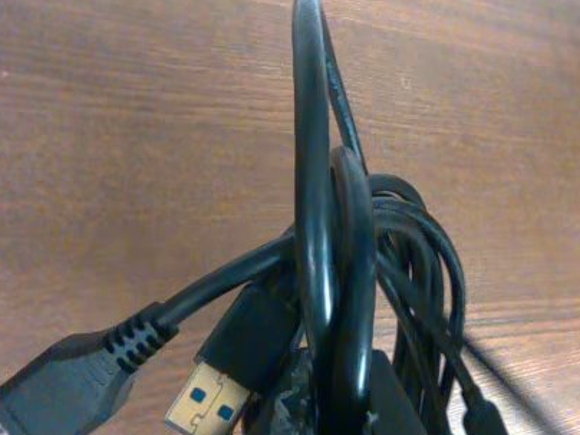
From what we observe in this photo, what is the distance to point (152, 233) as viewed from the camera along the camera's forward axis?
27.7 centimetres

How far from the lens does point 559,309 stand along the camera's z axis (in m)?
0.377

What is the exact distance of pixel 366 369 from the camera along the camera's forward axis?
0.083 meters

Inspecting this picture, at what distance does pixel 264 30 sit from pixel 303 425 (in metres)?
0.325

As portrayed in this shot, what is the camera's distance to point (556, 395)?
34.9 cm

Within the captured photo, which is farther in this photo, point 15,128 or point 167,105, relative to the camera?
point 167,105

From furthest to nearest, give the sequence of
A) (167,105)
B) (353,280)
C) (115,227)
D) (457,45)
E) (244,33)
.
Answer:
(457,45), (244,33), (167,105), (115,227), (353,280)

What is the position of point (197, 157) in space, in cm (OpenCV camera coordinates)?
(-5.6, -3.8, 30.0)

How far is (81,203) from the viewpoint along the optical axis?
0.268 metres

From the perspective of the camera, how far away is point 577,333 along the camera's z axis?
0.376 metres

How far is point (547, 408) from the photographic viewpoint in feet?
1.125

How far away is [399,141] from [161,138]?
17.9cm

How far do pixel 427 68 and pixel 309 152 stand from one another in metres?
0.349

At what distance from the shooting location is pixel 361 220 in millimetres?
93

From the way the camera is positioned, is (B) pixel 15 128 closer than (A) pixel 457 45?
Yes

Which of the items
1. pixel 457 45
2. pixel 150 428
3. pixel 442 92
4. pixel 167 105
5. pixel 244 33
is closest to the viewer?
pixel 150 428

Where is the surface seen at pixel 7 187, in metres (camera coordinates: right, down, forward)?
(-0.144, -0.016, 0.258)

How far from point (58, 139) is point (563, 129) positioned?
448 millimetres

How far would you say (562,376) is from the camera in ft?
1.171

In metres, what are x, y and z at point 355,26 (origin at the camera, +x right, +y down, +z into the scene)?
(0.055, -0.158, 0.380)

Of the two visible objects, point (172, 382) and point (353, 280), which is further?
point (172, 382)

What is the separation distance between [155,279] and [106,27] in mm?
160

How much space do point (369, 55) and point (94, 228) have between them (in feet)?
0.808
